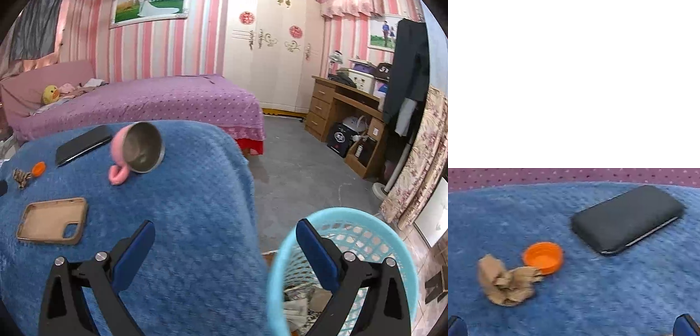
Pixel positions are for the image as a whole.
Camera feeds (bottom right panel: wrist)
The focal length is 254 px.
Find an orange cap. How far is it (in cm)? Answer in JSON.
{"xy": [543, 258], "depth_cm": 27.3}
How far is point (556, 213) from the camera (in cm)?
34.5
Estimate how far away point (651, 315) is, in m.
0.206
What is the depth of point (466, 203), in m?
0.385
